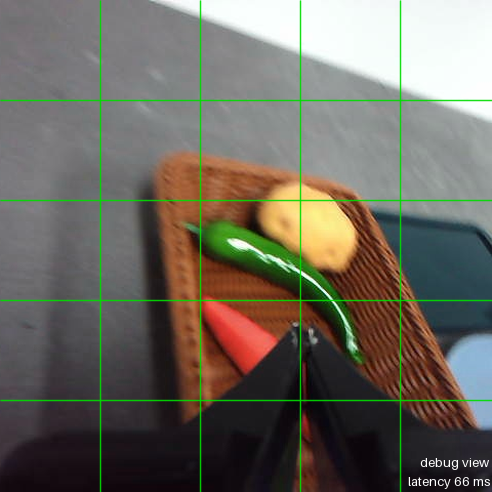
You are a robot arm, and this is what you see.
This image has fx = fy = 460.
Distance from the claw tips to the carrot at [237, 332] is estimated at 181mm.
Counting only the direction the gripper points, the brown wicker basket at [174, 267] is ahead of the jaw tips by 143mm.
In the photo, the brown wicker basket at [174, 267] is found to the left of the gripper.
